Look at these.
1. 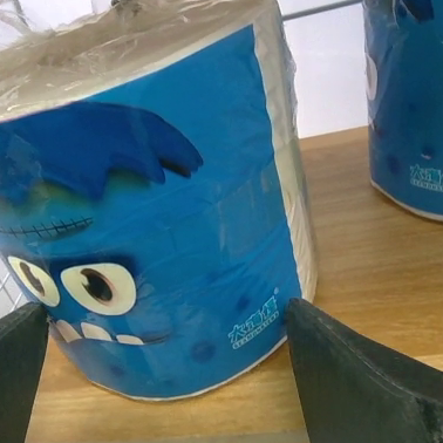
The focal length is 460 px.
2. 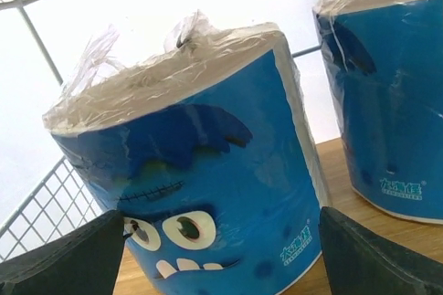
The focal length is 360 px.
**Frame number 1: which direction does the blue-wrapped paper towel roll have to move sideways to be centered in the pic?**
Right.

